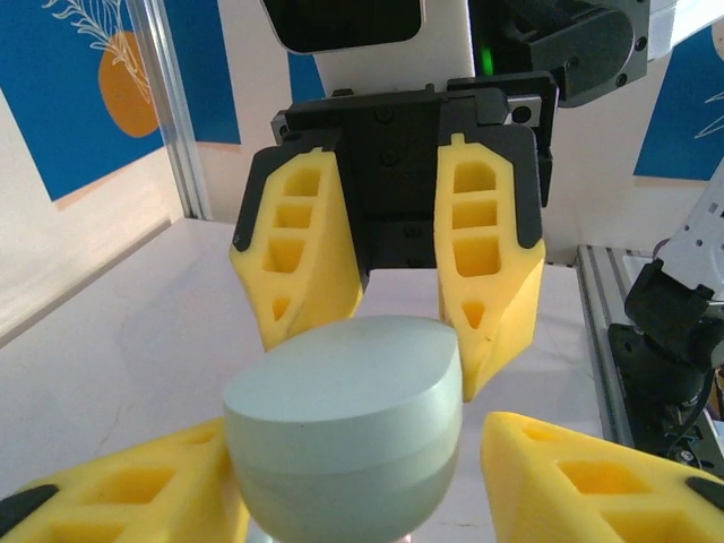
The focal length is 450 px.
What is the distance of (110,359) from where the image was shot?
0.53 meters

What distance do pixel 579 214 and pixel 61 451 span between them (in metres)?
0.75

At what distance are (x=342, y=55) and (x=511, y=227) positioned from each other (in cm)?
8.2

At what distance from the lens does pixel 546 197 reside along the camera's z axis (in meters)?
0.15

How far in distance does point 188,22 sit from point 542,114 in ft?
2.51

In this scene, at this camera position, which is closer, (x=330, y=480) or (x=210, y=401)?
(x=330, y=480)

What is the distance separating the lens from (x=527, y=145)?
0.12m

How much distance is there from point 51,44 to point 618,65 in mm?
692

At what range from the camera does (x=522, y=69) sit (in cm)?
19.5

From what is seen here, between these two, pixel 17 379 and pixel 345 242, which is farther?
pixel 17 379

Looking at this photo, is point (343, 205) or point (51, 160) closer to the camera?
point (343, 205)

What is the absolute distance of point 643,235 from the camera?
2.297 ft

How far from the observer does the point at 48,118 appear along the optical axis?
0.60 meters

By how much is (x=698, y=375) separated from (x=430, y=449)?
462 mm

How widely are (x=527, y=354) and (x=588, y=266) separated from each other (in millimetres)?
242

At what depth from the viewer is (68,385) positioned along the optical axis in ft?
1.64

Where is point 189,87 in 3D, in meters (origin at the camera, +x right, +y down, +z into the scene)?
(-0.310, -0.323, 0.787)

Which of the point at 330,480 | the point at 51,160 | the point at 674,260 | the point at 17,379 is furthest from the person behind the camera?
the point at 51,160

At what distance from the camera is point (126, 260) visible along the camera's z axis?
72.5 centimetres

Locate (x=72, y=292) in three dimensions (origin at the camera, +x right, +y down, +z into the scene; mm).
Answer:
(-435, 35, 661)

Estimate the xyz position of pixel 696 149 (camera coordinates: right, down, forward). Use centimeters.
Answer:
(46.5, -16.7, 61.5)

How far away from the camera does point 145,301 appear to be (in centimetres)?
63.2

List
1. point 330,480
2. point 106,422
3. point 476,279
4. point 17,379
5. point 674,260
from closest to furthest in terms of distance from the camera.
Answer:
point 330,480
point 476,279
point 674,260
point 106,422
point 17,379
